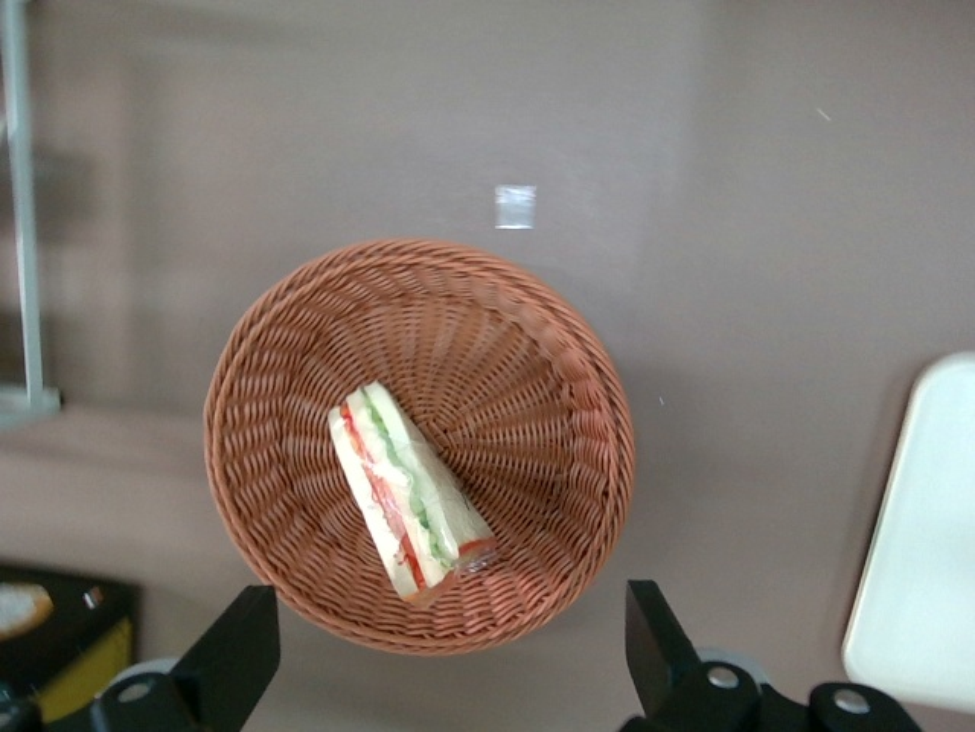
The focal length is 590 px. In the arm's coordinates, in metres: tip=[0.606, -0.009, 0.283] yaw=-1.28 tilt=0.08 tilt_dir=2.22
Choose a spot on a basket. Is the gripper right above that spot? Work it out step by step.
Basket: pixel (587, 429)
Where the gripper would land: (499, 374)
Error right in the picture ≈ 0.062 m
Error up in the picture ≈ -0.035 m
Picture right, in the arm's axes = (cos(yaw), sin(yaw)) = (cos(-1.28), sin(-1.28)) = (0.287, -0.958)
Picture up, in the arm's axes = (-sin(yaw), cos(yaw)) = (0.958, 0.287)
Move = error right · picture right + error up · picture up = 0.062 · (0.287, -0.958) + (-0.035) · (0.958, 0.287) = (-0.016, -0.069) m
Goal = tip + move = (0.606, -0.009) + (-0.016, -0.069) = (0.590, -0.078) m
Length of the move = √((-0.016)² + (-0.069)²) = 0.071 m
Lined up (within 0.02 m)? 0.071 ≥ 0.02, so no
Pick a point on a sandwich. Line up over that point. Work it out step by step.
Sandwich: pixel (405, 497)
Where the gripper would land: (499, 374)
Error right in the picture ≈ -0.054 m
Error up in the picture ≈ -0.061 m
Picture right, in the arm's axes = (cos(yaw), sin(yaw)) = (cos(-1.28), sin(-1.28)) = (0.287, -0.958)
Picture up, in the arm's axes = (-sin(yaw), cos(yaw)) = (0.958, 0.287)
Move = error right · picture right + error up · picture up = -0.054 · (0.287, -0.958) + (-0.061) · (0.958, 0.287) = (-0.074, 0.034) m
Goal = tip + move = (0.606, -0.009) + (-0.074, 0.034) = (0.532, 0.025) m
Length of the move = √((-0.074)² + 0.034²) = 0.081 m
Lined up already (within 0.02 m)? 0.081 ≥ 0.02, so no
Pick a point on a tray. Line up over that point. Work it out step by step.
Tray: pixel (914, 534)
Where the gripper would land: (499, 374)
Error right in the picture ≈ 0.312 m
Error up in the picture ≈ -0.124 m
Picture right, in the arm's axes = (cos(yaw), sin(yaw)) = (cos(-1.28), sin(-1.28)) = (0.287, -0.958)
Picture up, in the arm's axes = (-sin(yaw), cos(yaw)) = (0.958, 0.287)
Move = error right · picture right + error up · picture up = 0.312 · (0.287, -0.958) + (-0.124) · (0.958, 0.287) = (-0.029, -0.334) m
Goal = tip + move = (0.606, -0.009) + (-0.029, -0.334) = (0.577, -0.343) m
Length of the move = √((-0.029)² + (-0.334)²) = 0.335 m
Lined up already (within 0.02 m)? 0.335 ≥ 0.02, so no
